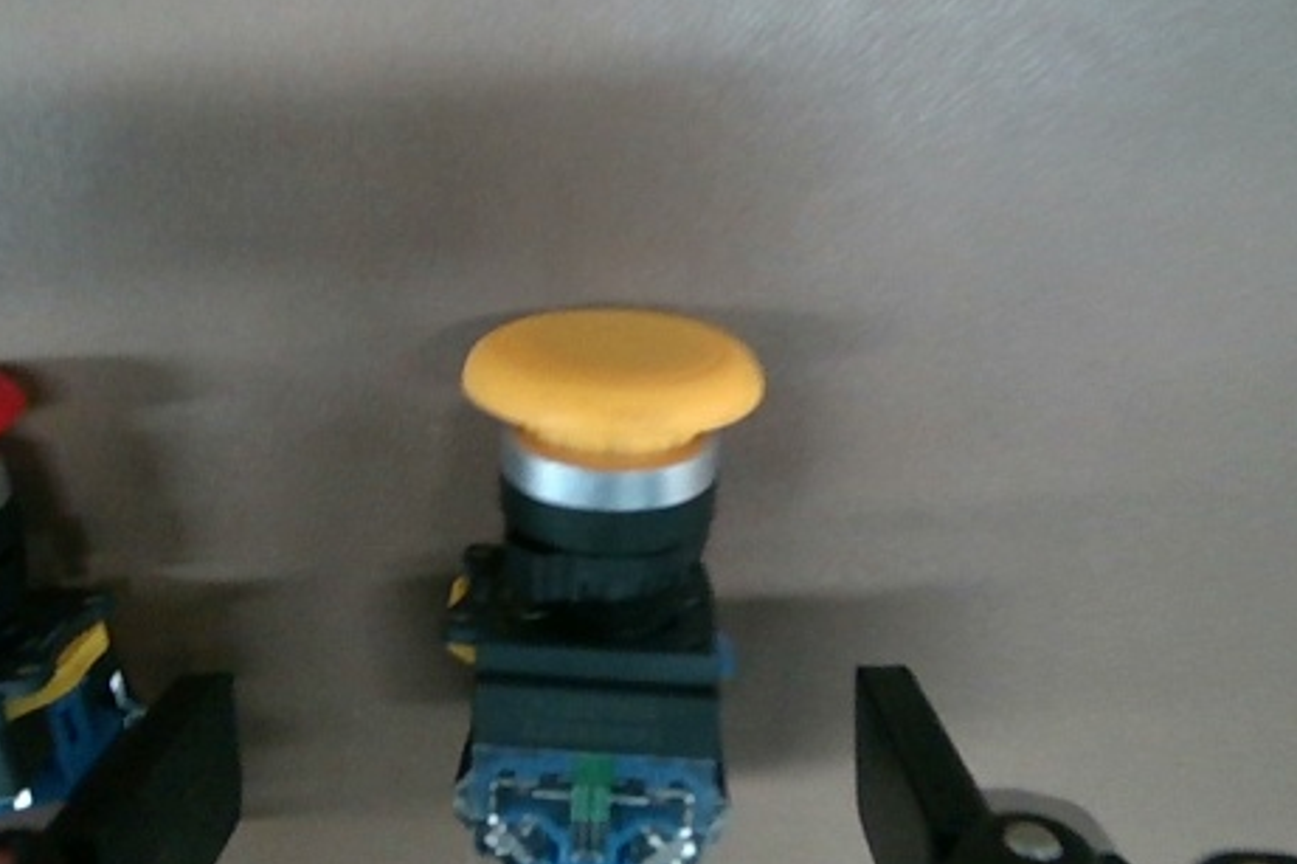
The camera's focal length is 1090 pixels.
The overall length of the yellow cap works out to 1.5 in.
